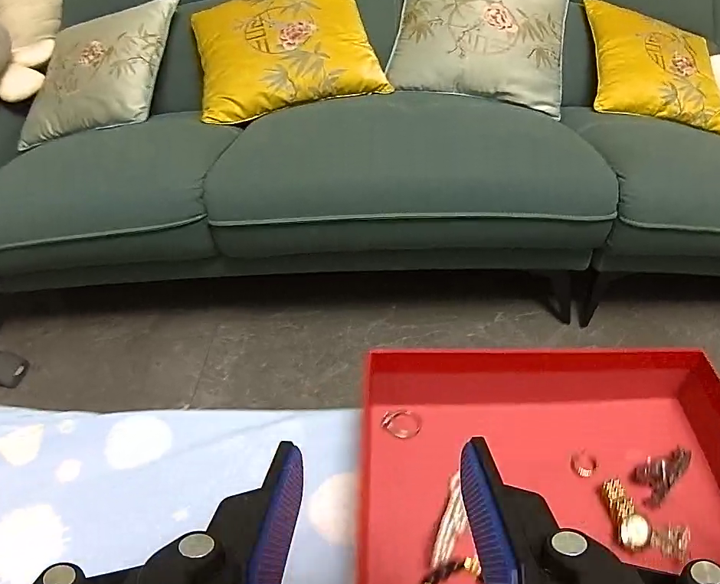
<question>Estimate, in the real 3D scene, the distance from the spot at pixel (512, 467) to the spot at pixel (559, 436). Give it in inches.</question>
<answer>The distance is about 1.6 inches.</answer>
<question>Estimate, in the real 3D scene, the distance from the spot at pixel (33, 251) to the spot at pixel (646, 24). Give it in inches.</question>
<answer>The distance is about 60.4 inches.</answer>
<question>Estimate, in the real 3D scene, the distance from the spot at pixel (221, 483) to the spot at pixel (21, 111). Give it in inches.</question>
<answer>The distance is about 51.4 inches.</answer>
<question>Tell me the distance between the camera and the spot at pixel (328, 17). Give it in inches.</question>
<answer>39.0 inches or so.</answer>
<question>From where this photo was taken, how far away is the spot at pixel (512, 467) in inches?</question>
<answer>10.3 inches or so.</answer>
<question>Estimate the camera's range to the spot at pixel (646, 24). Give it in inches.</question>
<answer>37.6 inches or so.</answer>
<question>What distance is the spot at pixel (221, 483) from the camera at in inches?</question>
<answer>The spot at pixel (221, 483) sits about 10.3 inches away.</answer>
